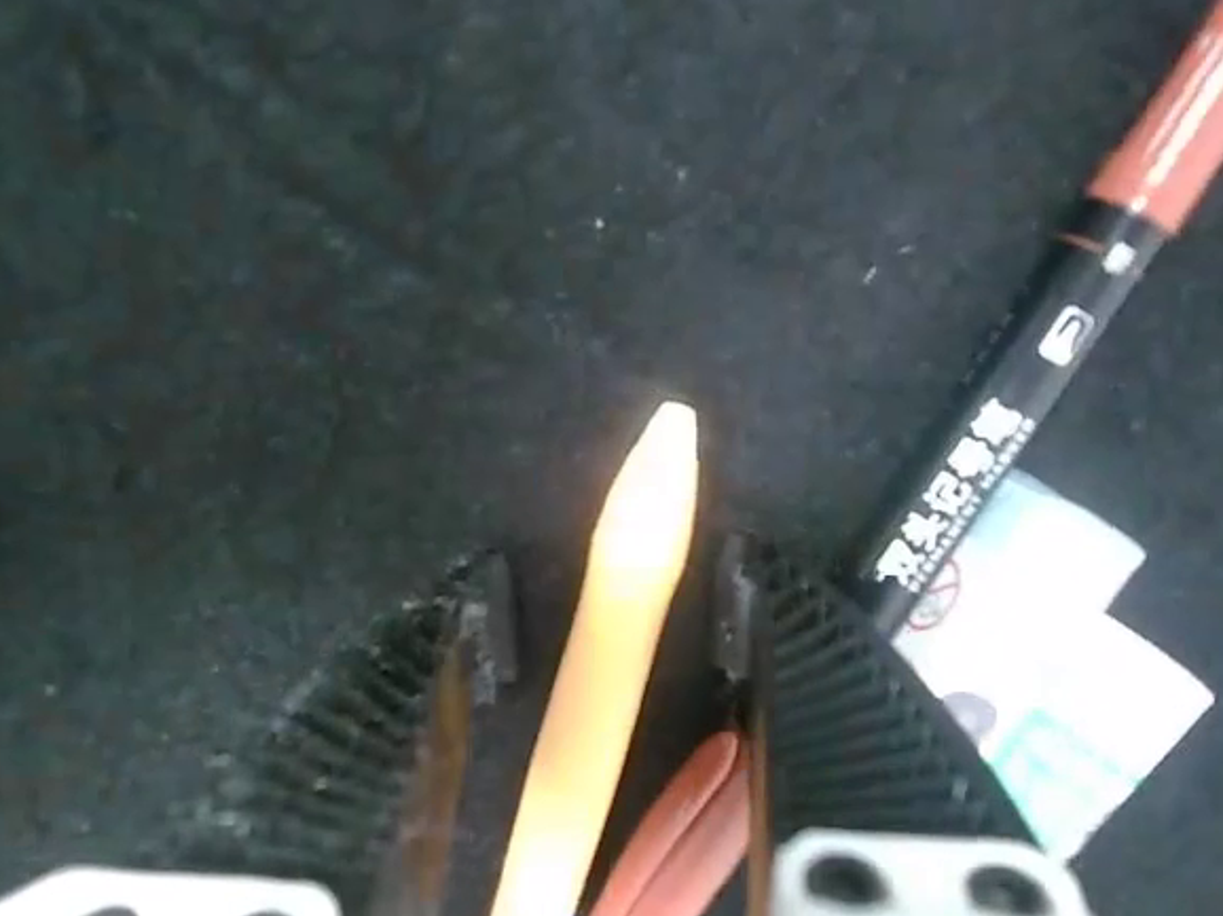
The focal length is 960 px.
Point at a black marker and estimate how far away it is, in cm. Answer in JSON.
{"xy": [1029, 398], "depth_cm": 12.3}
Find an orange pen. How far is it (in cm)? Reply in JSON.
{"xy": [616, 612], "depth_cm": 12.9}
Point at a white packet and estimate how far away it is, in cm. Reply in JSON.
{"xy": [1050, 663], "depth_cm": 13.3}
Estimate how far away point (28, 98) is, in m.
0.11
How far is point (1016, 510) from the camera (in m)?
0.13
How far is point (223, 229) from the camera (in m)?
0.12
